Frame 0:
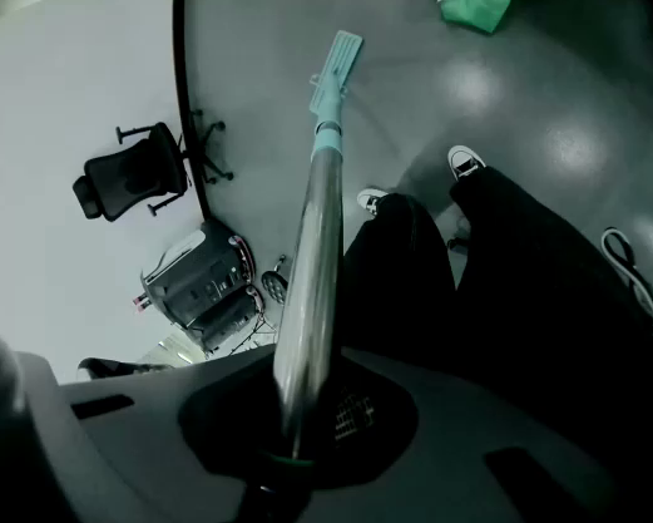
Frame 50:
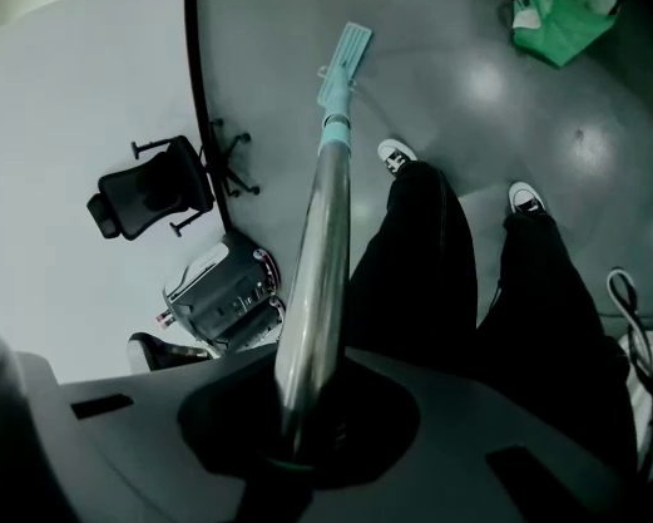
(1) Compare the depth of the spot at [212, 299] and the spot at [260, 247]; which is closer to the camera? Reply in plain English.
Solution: Should be the spot at [212, 299].
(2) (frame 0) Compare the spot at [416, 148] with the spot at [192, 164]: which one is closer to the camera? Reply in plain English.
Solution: The spot at [416, 148] is in front.
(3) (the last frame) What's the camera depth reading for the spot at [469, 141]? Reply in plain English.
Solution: 465 millimeters.
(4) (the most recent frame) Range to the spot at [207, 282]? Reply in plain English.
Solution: 1535 millimeters from the camera.
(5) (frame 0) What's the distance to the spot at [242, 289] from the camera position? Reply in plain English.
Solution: Approximately 2345 millimeters.
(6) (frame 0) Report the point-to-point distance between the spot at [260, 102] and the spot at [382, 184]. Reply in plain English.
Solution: I'd say 807 millimeters.
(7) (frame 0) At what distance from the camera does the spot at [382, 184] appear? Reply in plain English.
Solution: It's roughly 734 millimeters from the lens.
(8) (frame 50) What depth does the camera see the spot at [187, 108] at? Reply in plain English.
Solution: The camera is 965 millimeters from the spot at [187, 108].
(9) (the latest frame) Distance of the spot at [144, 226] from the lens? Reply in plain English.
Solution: Looks like 1048 millimeters.
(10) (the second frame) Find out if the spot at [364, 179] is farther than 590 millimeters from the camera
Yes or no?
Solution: Yes.
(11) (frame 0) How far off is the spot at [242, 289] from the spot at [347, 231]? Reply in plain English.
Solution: Roughly 1902 millimeters.
